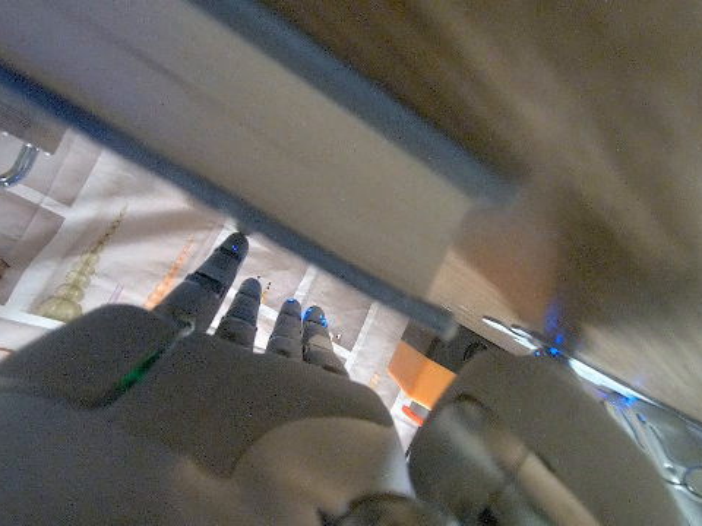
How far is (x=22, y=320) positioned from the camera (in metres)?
0.469

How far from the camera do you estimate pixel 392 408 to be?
0.770 metres

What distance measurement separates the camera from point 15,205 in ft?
1.533

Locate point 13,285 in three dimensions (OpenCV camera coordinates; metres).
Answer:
(-0.510, 0.032, 0.458)

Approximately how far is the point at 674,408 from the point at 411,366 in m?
0.157

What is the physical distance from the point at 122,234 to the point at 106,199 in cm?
5.7

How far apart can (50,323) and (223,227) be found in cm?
30.2

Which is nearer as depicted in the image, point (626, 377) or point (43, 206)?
point (626, 377)

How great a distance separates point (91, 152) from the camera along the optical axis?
0.495 m

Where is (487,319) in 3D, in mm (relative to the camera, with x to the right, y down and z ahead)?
(62, 24, 153)

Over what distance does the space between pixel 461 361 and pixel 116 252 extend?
542mm

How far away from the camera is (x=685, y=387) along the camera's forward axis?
0.314ft

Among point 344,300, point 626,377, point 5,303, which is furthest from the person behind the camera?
point 344,300

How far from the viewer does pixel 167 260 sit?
542mm

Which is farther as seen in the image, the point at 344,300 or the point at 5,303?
the point at 344,300

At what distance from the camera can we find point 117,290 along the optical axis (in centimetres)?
51.6

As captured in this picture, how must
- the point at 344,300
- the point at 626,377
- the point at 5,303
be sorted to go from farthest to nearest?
the point at 344,300 → the point at 5,303 → the point at 626,377

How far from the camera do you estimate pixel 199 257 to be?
0.563m

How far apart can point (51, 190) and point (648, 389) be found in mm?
692

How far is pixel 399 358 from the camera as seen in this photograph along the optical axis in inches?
11.57

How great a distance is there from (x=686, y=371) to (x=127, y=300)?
0.635 meters

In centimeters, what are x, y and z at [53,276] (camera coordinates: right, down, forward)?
(-46.3, 2.0, 47.6)
